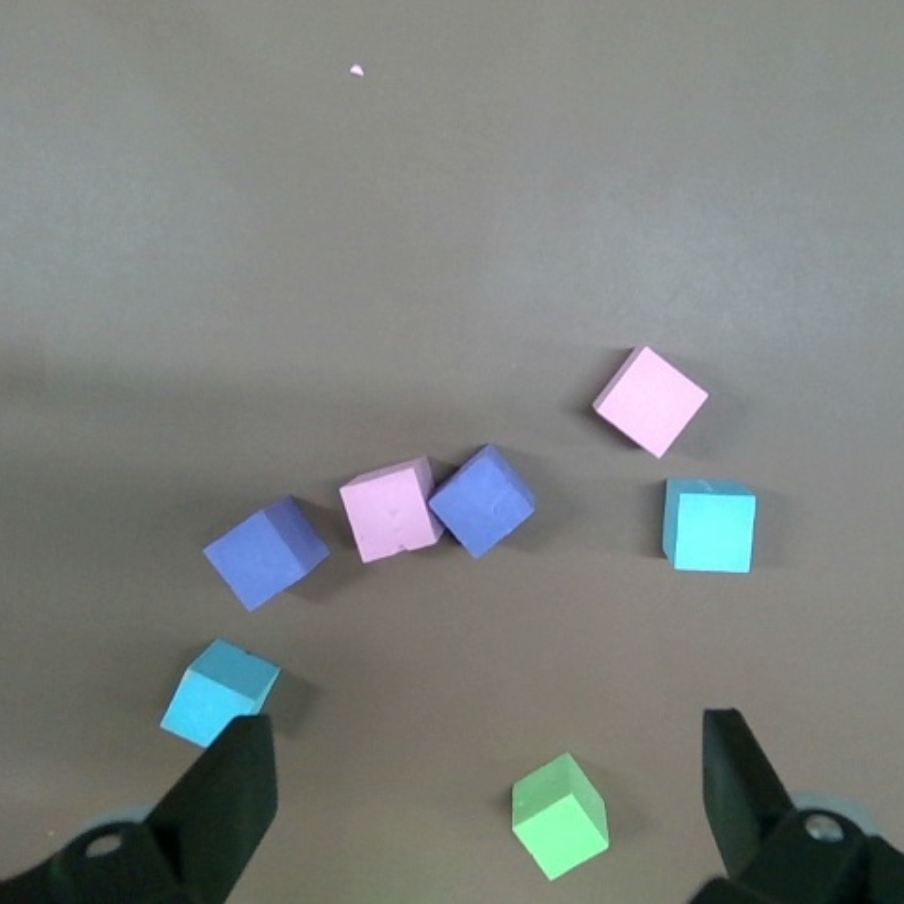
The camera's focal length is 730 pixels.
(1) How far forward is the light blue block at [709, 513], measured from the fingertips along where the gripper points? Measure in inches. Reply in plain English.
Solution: Only counting the approach direction, the light blue block at [709, 513] is forward of the fingertip plane by 15 in.
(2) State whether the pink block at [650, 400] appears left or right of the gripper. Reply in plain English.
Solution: The pink block at [650, 400] lies to the gripper's right.
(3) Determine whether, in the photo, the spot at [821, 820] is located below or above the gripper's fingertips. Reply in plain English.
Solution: In the photo, the spot at [821, 820] is below the gripper's fingertips.
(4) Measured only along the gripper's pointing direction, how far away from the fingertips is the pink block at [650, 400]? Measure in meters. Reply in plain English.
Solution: Along the gripper's pointing direction, the pink block at [650, 400] lies ahead of the fingertips by 0.38 m.
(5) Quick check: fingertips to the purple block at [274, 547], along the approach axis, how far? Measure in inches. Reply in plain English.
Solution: The gripper's remaining advance to be level with the purple block at [274, 547] is 16 in.
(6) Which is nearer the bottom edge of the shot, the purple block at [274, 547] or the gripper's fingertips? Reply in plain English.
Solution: The gripper's fingertips are closer to the bottom edge than the purple block at [274, 547].
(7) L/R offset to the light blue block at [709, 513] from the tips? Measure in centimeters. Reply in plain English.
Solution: Measured sideways from the fingers, the position of the light blue block at [709, 513] is 14 cm to the right.
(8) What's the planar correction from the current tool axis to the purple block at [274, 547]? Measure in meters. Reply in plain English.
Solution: The in-plane displacement from the gripper axis to the purple block at [274, 547] amounts to 0.19 m to the left and 0.06 m down.
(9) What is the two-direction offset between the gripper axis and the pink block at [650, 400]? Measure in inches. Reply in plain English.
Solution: The in-plane displacement from the gripper axis to the pink block at [650, 400] amounts to 4 in to the right and 2 in up.
